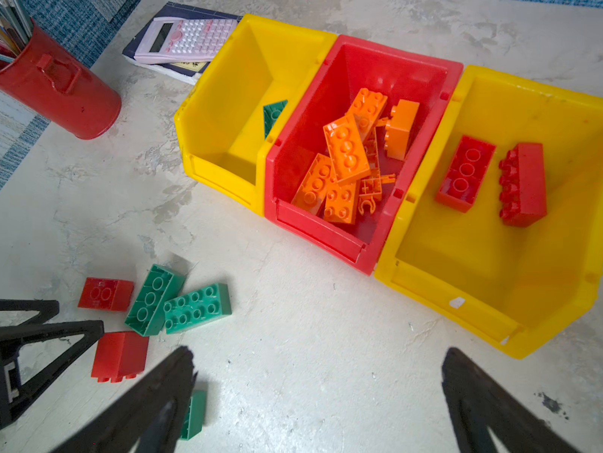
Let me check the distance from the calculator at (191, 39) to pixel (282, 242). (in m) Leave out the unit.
0.333
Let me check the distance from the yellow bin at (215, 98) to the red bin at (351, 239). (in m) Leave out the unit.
0.215
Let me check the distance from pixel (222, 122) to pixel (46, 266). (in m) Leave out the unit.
0.306
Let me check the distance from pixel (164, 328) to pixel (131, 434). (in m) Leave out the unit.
0.257
